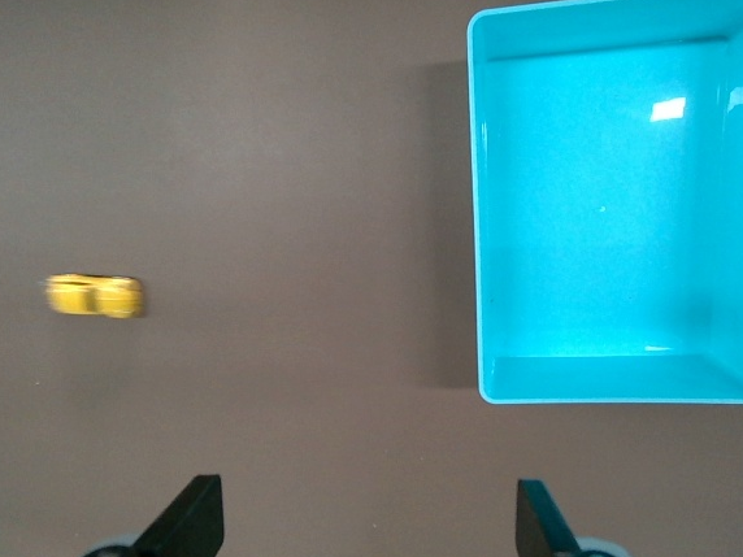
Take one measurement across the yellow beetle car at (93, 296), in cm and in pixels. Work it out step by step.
Real size ≈ 4.5 cm
Edge pixels: (93, 315), (95, 276)
Size in pixels = √((95 − 93)² + (315 − 276)²) = 39 px
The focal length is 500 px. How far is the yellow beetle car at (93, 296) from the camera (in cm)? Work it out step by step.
Depth = focal length × real size ÷ size in pixels = 500 × 4.5 ÷ 39 = 57.7 cm
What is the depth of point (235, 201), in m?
0.545
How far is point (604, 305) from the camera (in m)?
0.510
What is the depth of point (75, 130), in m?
0.554
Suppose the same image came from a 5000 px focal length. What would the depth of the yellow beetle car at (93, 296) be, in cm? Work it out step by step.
Depth = focal length × real size ÷ size in pixels = 5000 × 4.5 ÷ 39 = 576.9 cm
